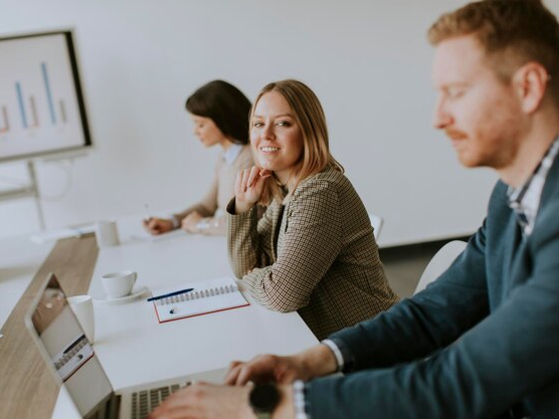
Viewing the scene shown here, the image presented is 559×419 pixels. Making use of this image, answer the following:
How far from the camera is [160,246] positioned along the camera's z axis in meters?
2.51

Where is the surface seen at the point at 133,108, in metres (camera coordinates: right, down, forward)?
(-0.91, -0.63, 3.91)

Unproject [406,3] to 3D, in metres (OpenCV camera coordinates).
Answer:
(0.83, -1.35, 4.12)

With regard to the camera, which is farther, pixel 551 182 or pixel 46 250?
pixel 46 250

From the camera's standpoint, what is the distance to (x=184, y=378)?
1.21m

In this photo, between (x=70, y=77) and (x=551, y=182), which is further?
(x=70, y=77)

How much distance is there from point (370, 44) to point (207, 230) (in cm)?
209

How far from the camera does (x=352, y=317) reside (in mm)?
1724

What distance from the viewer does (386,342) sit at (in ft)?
3.84

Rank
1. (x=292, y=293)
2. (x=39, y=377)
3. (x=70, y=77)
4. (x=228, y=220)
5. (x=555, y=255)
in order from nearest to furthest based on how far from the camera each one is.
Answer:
(x=555, y=255) < (x=39, y=377) < (x=292, y=293) < (x=228, y=220) < (x=70, y=77)

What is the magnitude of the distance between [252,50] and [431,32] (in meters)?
3.10

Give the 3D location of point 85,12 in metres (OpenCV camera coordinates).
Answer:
(-1.17, -1.19, 3.79)

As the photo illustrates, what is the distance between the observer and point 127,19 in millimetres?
3826

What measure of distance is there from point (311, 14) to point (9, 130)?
1972mm

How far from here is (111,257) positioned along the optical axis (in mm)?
2363

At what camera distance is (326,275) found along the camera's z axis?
1755mm

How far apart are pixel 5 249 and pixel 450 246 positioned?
6.59 ft

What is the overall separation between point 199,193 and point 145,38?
102 centimetres

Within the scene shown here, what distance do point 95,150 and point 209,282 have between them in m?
2.29

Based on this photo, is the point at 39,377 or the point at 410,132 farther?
the point at 410,132

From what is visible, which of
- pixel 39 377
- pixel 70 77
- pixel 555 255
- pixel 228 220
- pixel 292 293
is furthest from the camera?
pixel 70 77

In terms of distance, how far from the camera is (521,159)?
94cm

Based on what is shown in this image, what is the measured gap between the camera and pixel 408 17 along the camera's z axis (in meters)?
4.14
